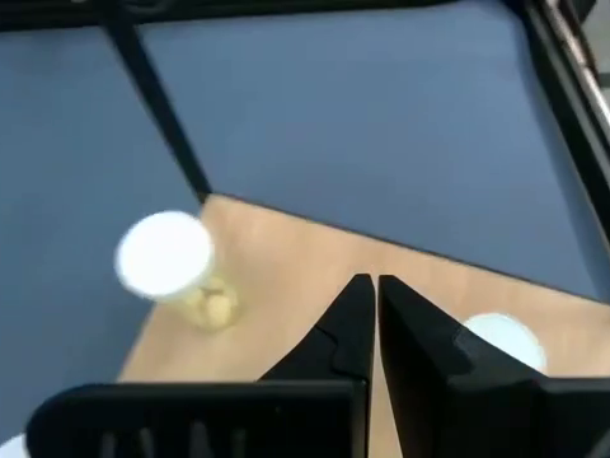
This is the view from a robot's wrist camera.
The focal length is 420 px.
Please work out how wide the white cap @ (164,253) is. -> About 2.7 cm.
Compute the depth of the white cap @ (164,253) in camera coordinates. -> About 11.9 cm.
